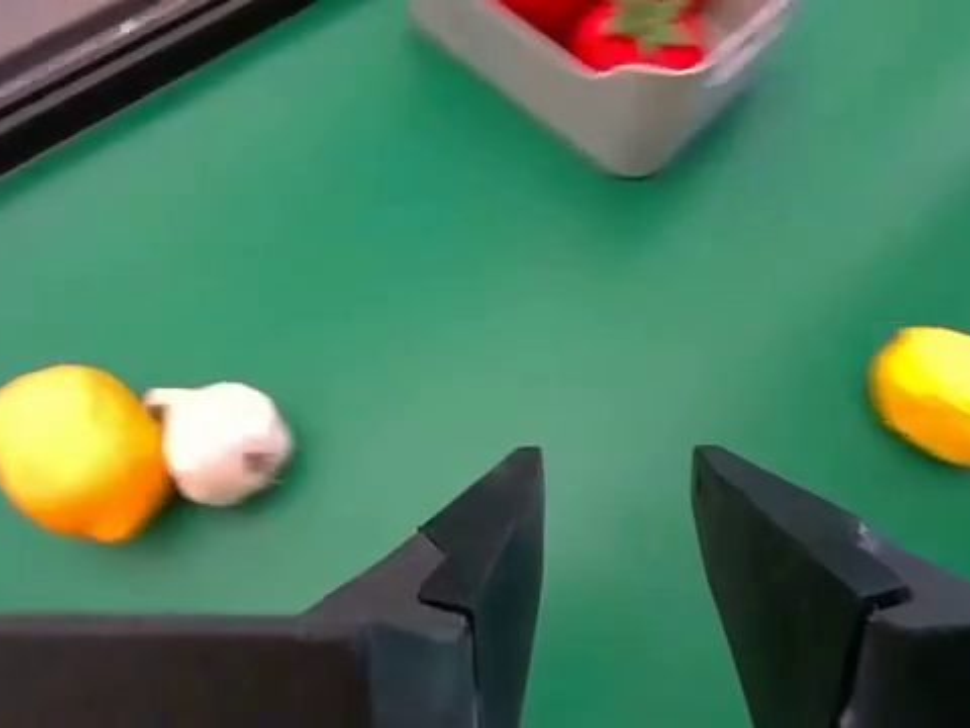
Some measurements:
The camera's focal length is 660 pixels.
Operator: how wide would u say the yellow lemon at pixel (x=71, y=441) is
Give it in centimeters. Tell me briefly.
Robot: I'd put it at 7.0 centimeters.
